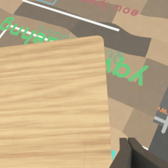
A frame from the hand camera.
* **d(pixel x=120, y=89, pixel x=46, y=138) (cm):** 10
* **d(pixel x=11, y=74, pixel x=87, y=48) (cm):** 10
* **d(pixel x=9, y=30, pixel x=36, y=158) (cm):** 19
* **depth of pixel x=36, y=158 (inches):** 8
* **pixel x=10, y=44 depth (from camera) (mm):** 275
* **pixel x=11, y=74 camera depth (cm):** 25
